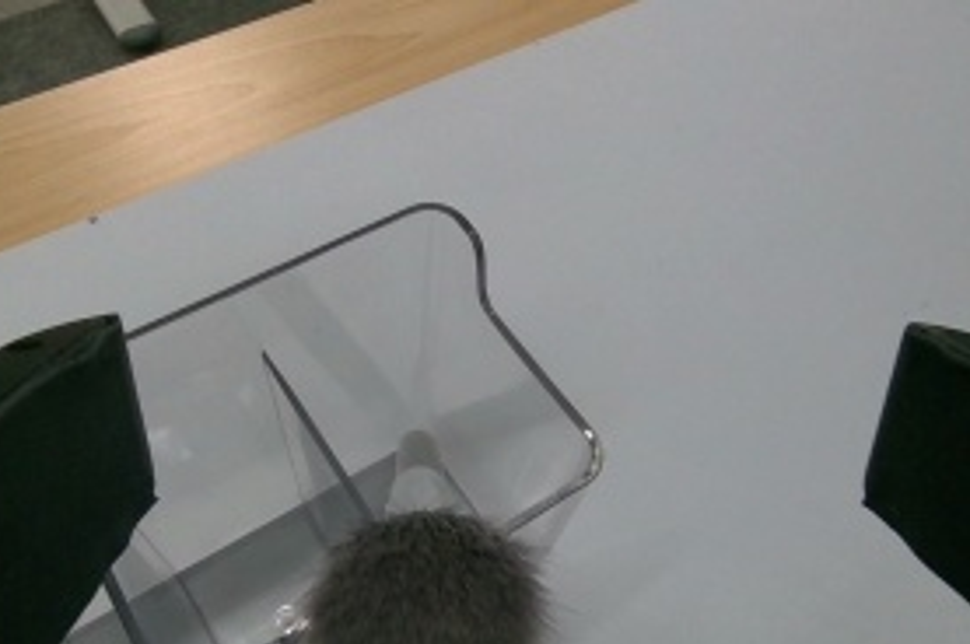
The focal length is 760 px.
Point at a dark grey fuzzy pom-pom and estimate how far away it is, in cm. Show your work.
Location: (425, 600)
Endpoints: (309, 619), (544, 619)
Span in pixels = 544 - 309 = 235 px
True span: about 2.6 cm
Depth = focal length * true span / span in pixels = 760 * 2.6 / 235 = 8.4 cm
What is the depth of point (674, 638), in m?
0.212
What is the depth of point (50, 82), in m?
1.230
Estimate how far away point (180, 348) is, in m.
0.136
